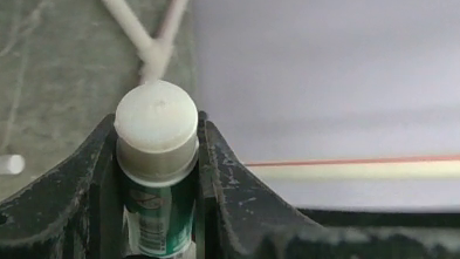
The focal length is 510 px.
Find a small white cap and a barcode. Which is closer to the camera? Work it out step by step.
Small white cap: pixel (157, 109), depth ≈ 10.9 cm
Barcode: pixel (151, 224), depth ≈ 13.3 cm
Compare the depths: 10.9 < 13.3
Answer: small white cap
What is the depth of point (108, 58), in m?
0.69
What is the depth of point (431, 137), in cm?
75.9
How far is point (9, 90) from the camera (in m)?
0.54
